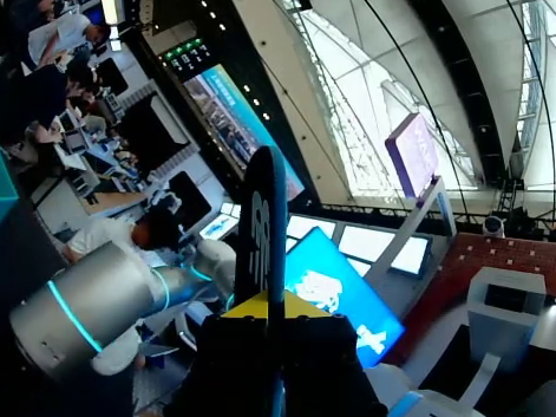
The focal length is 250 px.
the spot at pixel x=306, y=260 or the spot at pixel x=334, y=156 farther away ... spot at pixel x=334, y=156
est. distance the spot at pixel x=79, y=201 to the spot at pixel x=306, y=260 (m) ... 2.1
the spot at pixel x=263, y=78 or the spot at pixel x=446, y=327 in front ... spot at pixel x=446, y=327
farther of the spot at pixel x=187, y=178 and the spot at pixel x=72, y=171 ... spot at pixel x=187, y=178
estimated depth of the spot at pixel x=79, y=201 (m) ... 1.8
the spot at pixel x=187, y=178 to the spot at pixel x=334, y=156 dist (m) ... 3.7
